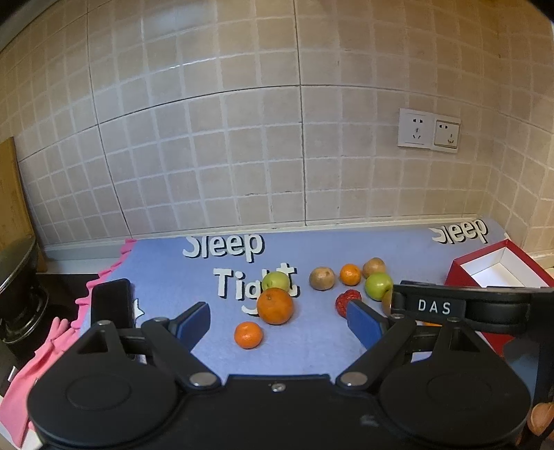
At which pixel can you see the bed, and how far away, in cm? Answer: I can't find the bed in this picture.
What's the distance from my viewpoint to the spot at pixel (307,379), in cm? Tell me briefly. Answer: The z-distance from the camera to the spot at pixel (307,379) is 6.0 cm.
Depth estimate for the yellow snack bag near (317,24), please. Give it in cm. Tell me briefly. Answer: There isn't a yellow snack bag in this view.
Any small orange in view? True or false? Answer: true
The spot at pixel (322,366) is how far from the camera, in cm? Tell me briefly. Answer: Measured from the camera, the spot at pixel (322,366) is 32.1 cm away.
